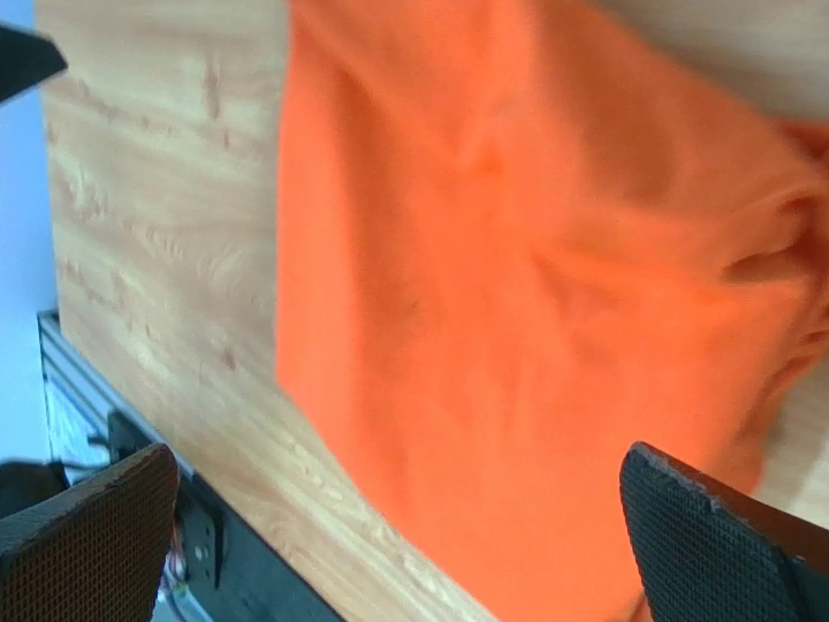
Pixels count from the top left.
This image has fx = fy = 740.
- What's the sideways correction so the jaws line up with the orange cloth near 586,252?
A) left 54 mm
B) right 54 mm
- B
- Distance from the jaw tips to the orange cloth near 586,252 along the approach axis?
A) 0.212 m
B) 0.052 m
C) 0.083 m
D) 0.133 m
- C
